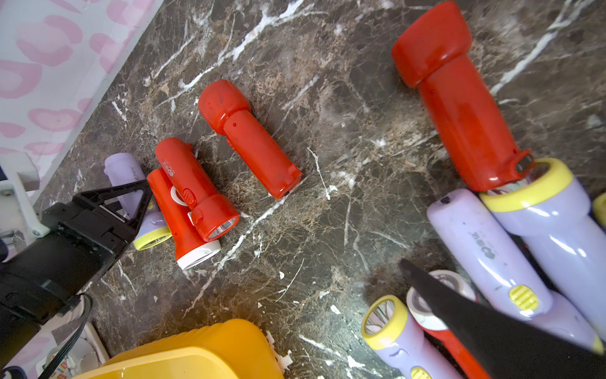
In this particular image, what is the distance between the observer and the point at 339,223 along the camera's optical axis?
0.208m

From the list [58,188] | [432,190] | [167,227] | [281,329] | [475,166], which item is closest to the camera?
[475,166]

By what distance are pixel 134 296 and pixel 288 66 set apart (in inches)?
15.14

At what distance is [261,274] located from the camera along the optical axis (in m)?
0.232

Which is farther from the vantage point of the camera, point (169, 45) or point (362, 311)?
point (169, 45)

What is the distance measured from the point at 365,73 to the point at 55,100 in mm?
453

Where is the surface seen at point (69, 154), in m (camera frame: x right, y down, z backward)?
(-0.413, -0.058, -0.379)

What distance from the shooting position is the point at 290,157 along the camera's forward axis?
0.727 feet

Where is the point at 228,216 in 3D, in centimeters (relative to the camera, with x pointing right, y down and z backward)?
(-7.6, 2.7, -22.7)

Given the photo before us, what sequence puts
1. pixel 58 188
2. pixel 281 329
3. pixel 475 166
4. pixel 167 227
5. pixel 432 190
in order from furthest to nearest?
pixel 58 188 > pixel 167 227 > pixel 281 329 > pixel 432 190 > pixel 475 166

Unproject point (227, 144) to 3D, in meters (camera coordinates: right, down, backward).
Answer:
(-0.083, -0.048, -0.243)

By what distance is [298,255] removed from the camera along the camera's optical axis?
217 mm

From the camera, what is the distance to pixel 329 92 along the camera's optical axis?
8.49 inches

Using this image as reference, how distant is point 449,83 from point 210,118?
0.683 feet

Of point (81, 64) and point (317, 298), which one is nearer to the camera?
point (317, 298)

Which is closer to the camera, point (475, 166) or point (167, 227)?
point (475, 166)

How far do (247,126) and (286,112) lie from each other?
4.4 centimetres

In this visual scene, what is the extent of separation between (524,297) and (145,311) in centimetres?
43.5

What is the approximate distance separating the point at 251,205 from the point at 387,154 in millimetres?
149

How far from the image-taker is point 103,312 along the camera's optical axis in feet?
1.145

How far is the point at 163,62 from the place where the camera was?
273 millimetres

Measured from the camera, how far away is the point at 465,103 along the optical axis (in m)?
0.147

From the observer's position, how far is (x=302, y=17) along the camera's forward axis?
225 millimetres
